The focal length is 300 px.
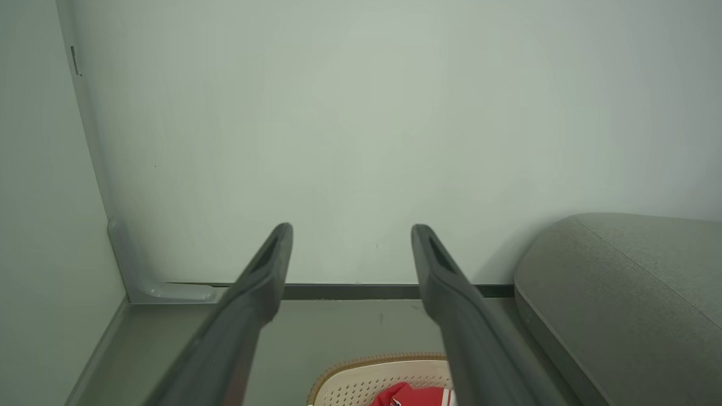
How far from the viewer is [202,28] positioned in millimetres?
434

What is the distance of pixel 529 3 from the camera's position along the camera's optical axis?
19.45 inches

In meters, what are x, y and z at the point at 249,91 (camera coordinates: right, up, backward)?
(-0.182, 0.184, -0.487)

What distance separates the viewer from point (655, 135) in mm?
660

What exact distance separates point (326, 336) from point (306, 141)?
1.421 feet

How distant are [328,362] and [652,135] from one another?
89.3 centimetres

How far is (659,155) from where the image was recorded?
0.688 m

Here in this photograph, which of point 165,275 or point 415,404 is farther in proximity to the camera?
point 165,275

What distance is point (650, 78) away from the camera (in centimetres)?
59.0

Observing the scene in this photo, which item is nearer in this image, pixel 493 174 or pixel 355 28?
pixel 355 28

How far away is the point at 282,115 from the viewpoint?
0.515 meters

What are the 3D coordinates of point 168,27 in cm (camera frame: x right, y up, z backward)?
(-28.3, 26.0, -42.4)

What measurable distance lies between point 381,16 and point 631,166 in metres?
0.690

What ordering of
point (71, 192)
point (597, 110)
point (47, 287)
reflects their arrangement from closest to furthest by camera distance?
point (47, 287) < point (71, 192) < point (597, 110)

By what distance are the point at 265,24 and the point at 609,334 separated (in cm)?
79.5

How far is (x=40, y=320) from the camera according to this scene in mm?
341

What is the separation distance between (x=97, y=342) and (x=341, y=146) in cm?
55.7

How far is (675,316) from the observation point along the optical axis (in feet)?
1.424

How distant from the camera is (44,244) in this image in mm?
354

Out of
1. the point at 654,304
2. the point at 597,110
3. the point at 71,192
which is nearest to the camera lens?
the point at 71,192

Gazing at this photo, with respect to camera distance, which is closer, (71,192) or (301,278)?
(71,192)

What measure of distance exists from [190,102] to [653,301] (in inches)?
33.20

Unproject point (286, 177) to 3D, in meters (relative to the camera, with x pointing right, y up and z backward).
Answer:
(-0.142, 0.048, -0.571)
